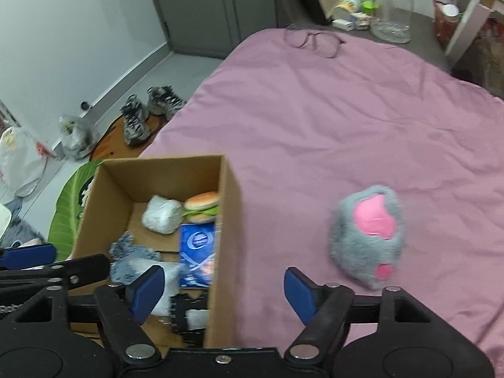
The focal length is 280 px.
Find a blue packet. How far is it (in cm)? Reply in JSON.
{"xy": [197, 238], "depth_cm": 30.4}
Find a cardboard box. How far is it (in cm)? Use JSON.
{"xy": [124, 184], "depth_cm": 33.7}
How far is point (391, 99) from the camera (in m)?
0.385
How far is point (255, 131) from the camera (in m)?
0.405
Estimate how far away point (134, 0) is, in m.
1.117
